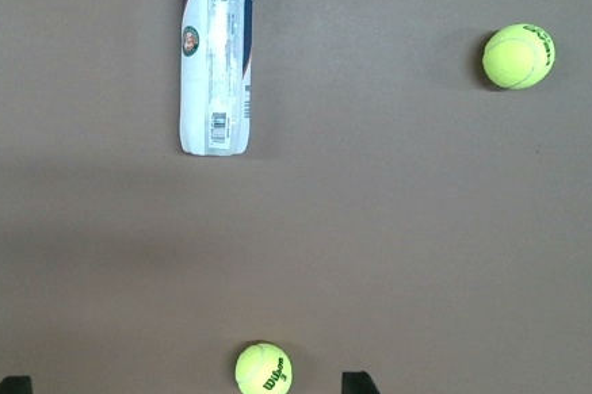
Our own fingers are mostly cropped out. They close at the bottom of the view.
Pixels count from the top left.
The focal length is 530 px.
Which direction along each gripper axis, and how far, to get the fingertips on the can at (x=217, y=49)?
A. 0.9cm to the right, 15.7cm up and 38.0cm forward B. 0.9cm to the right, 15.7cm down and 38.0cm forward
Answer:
A. 0.9cm to the right, 15.7cm up and 38.0cm forward
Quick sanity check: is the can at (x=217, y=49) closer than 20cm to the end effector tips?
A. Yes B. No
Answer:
B. No
